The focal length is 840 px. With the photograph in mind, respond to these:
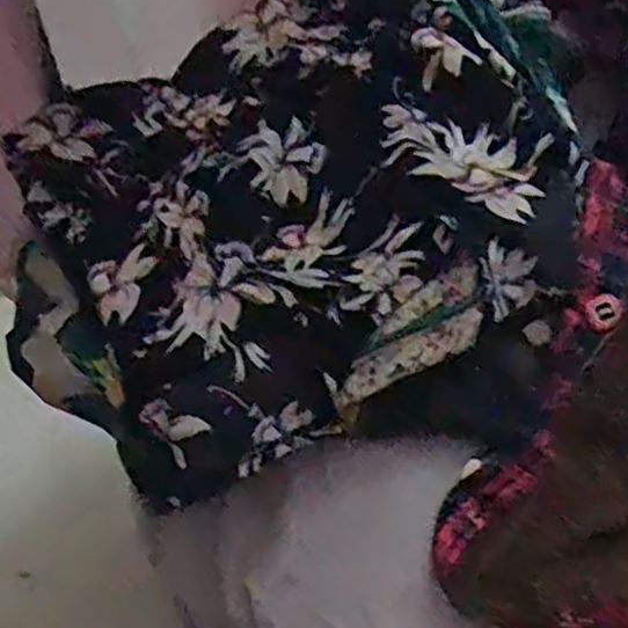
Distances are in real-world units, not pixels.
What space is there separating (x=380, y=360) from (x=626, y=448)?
0.143 m

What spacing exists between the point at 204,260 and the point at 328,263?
0.239ft

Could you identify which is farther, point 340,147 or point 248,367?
point 340,147

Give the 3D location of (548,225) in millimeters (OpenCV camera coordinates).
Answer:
(139, -53, 498)

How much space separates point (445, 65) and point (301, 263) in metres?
0.180

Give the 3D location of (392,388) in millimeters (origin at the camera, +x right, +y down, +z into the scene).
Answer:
(45, 43, 484)

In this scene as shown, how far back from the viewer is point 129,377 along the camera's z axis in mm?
492

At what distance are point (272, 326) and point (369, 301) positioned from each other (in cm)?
5.6

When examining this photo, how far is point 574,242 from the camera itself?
1.662 feet

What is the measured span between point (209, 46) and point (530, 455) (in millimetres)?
369

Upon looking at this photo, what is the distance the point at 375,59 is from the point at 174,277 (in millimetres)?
211

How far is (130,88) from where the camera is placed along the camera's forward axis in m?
0.611

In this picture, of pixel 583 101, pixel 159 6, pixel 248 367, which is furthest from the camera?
pixel 159 6

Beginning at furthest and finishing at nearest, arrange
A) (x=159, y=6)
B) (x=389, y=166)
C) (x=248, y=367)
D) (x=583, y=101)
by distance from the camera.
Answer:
(x=159, y=6) > (x=583, y=101) > (x=389, y=166) > (x=248, y=367)

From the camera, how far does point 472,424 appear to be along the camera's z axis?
1.623 feet

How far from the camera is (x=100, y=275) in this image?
523 millimetres

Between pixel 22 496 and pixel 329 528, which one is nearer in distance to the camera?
pixel 329 528

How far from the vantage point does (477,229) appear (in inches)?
18.92

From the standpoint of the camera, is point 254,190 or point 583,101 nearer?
point 254,190

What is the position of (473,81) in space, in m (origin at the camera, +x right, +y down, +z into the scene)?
(0.106, -0.154, 0.560)

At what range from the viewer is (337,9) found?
60.0 centimetres

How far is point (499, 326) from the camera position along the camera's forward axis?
48.6cm

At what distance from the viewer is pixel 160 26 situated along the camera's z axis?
80.1cm
